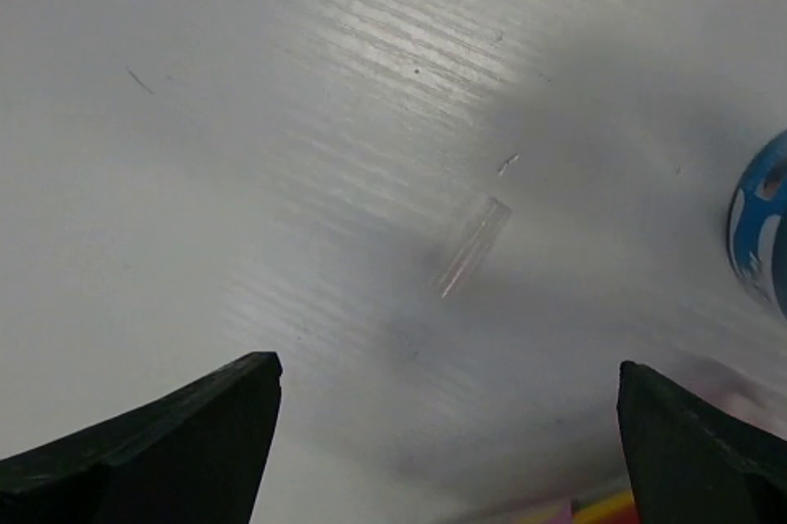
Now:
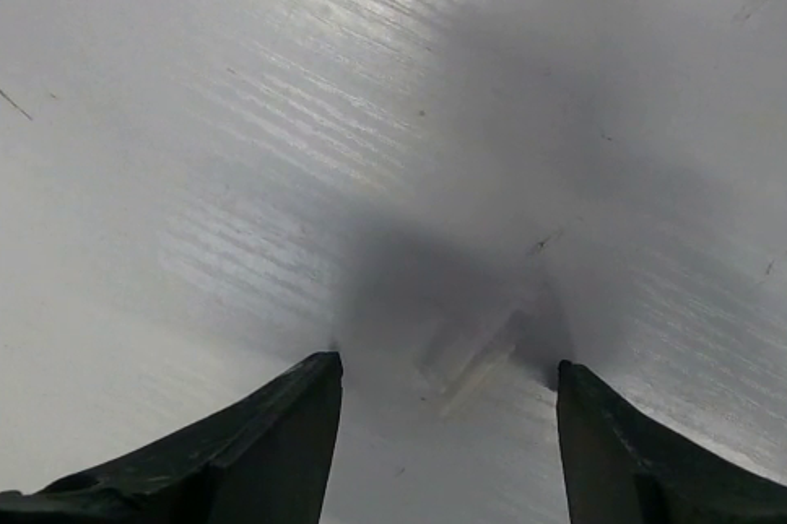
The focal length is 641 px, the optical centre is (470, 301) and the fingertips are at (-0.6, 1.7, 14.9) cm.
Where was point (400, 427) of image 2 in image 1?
[414, 314]
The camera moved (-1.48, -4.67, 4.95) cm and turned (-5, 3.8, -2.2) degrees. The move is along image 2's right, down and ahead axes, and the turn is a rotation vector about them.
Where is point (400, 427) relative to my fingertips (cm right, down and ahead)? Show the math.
Match in image 1: (414, 314)
Lens distortion: small
With the camera's turn undone = (414, 314) rotated by (5, -3.8, 2.2) degrees = (371, 255)
Disparity in y = 255 - 427 = -172 px
Pixels from centre = 255 - 301 = -46 px
Depth = (focal length * move down - pixels from centre * move ahead) / disparity = (641 * (-4.67) - (-46) * 4.95) / (-172) = (-2993.47 - (-227.7)) / (-172) = -2765.77 / (-172) = 16.1 cm
Right of the camera = (x - centre x) * depth / focal length = (400 - 470) * 16.1 / 641 = -1.8 cm
Down from the camera = (y - centre y) * depth / focal length = (427 - 301) * 16.1 / 641 = 3.2 cm
From the fingertips = (right, down, depth) - fingertips = (-1.8, 3.2, 16.1) - (-0.6, 1.7, 14.9) = (-1.2, 1.5, 1.2) cm
Between the fingers? maybe
